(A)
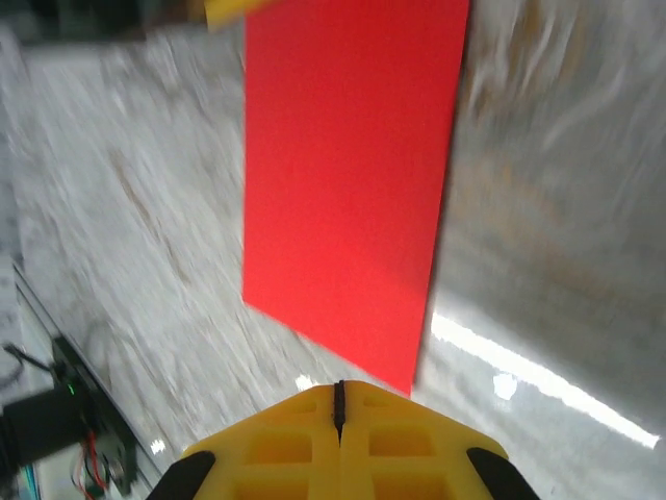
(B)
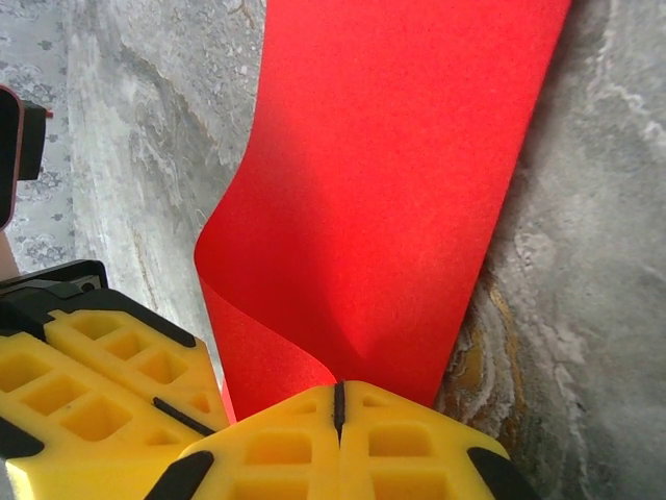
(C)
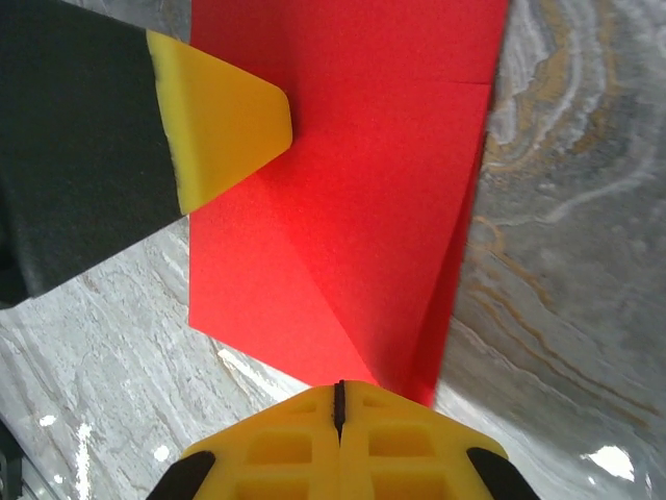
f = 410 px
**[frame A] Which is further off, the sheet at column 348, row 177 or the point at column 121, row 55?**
The point at column 121, row 55.

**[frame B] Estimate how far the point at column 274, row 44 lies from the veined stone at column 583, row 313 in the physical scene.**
Roughly 9.5 centimetres.

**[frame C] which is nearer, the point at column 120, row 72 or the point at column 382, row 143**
The point at column 120, row 72.

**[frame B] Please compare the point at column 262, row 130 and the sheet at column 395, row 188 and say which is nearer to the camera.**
The sheet at column 395, row 188.

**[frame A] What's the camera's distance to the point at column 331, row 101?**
Roughly 13.6 centimetres.

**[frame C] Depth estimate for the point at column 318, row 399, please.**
Roughly 8.2 centimetres.

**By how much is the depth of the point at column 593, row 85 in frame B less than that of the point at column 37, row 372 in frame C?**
18.9 centimetres.

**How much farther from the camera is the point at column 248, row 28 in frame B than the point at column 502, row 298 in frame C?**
4.1 centimetres.

